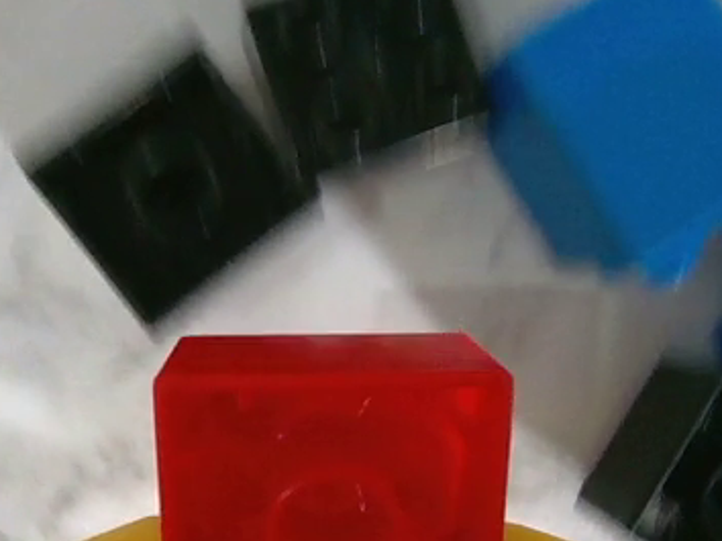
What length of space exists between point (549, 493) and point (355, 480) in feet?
0.296

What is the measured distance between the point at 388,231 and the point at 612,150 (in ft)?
0.140

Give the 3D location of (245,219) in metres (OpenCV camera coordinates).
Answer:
(-0.017, -0.007, 0.117)

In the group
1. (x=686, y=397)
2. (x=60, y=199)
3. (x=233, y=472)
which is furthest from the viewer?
(x=686, y=397)

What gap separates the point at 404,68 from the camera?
122mm

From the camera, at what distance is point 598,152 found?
11.7 cm

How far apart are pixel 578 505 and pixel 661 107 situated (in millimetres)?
75

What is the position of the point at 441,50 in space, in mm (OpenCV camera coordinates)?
(12, -33, 123)

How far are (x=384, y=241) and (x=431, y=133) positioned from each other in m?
0.027

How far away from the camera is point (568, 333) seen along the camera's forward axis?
149 millimetres

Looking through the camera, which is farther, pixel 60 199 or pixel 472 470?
pixel 60 199

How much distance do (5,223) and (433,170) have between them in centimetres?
7.5

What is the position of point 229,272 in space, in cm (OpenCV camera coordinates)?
(-1.9, 0.0, 11.7)

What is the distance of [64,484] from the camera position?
0.135 meters

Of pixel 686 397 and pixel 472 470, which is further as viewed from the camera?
pixel 686 397

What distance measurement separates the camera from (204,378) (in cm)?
6.8

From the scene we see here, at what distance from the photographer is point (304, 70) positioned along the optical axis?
0.120m

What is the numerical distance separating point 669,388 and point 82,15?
0.119m

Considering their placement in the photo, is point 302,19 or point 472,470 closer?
point 472,470

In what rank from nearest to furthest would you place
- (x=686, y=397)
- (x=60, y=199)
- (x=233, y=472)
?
1. (x=233, y=472)
2. (x=60, y=199)
3. (x=686, y=397)

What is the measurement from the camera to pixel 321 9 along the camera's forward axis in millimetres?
120

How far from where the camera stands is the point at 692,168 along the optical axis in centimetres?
11.8

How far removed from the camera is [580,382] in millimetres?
150
